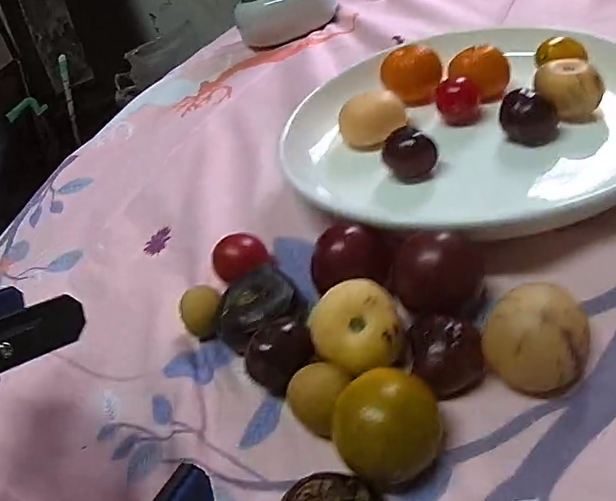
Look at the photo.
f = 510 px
> Depth to the pale pear at pixel 369,118, please. [inches] No need to be exact.
13
> Depth to the pale green lidded bowl at pixel 282,6, please. [inches] No need to be exact.
24
> Depth to point 279,449, please. [inches] No need to be exact.
8
> Depth to point 71,405, please. [inches] No need to be exact.
11
> Depth to point 549,99, please. [inches] No need to be exact.
11
